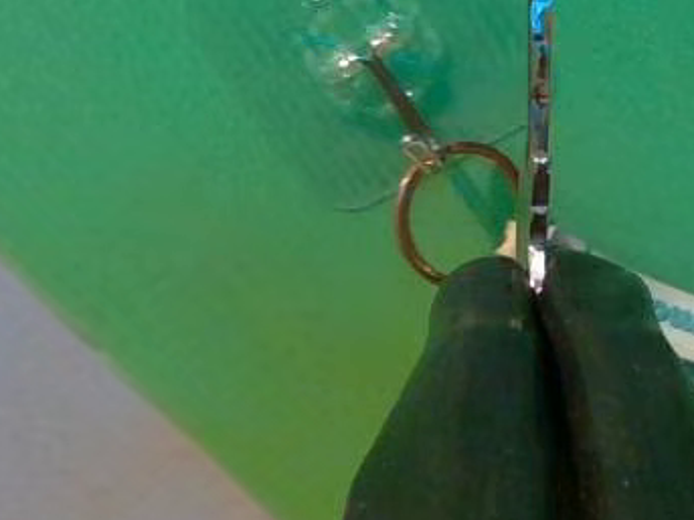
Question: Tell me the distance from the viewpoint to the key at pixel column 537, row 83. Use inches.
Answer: around 4.4 inches

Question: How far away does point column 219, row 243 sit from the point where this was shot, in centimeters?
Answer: around 17.8 centimeters

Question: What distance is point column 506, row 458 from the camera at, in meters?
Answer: around 0.063 meters

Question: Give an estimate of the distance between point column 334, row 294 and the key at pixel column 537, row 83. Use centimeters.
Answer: around 8.2 centimeters

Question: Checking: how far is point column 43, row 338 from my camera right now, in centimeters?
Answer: around 20.7 centimeters

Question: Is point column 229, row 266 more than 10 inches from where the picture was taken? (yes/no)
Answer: no

